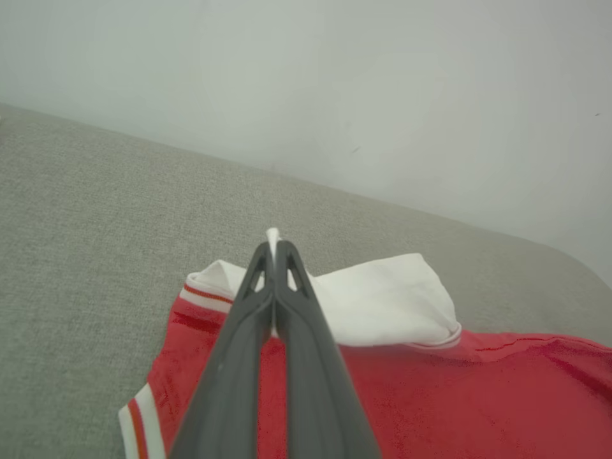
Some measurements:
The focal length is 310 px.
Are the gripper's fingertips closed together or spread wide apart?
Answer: The gripper's fingertips are closed together.
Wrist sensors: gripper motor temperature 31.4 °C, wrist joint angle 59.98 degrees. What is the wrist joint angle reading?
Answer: 59.98 degrees
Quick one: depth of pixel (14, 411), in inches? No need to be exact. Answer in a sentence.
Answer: Pixel (14, 411) sits 4 in from the camera.
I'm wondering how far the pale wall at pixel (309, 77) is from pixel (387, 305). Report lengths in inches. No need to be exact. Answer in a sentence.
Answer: The distance from pixel (387, 305) to the pale wall at pixel (309, 77) is 15 in.
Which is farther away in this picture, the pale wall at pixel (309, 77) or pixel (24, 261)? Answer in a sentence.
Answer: Of the two, the pale wall at pixel (309, 77) and pixel (24, 261), the farther is the pale wall at pixel (309, 77).
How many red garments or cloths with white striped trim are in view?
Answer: Just one
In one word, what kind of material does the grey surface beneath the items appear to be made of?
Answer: Fabric
